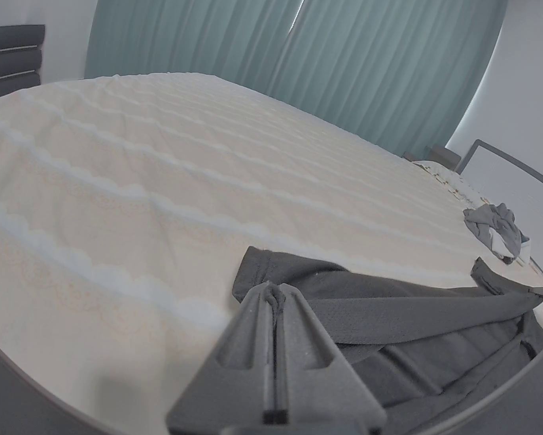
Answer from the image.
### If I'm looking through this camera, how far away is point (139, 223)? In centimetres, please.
about 13.5 centimeters

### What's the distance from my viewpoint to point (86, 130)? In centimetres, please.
about 18.0 centimeters

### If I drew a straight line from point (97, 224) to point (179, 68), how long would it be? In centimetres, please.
about 165.4 centimeters

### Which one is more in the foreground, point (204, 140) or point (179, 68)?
point (204, 140)

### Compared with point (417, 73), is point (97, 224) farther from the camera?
nope

